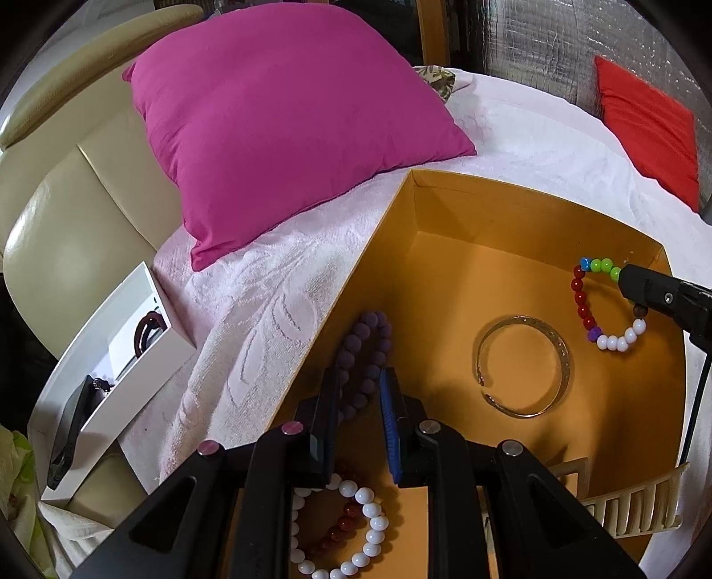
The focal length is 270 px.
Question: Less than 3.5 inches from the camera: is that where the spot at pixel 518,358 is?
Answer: No

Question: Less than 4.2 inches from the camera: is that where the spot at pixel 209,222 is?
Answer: No

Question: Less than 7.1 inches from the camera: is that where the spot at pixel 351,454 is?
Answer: Yes

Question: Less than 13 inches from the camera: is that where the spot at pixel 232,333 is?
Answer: Yes

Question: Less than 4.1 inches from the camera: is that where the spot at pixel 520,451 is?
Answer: Yes

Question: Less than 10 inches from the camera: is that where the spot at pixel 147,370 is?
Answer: Yes

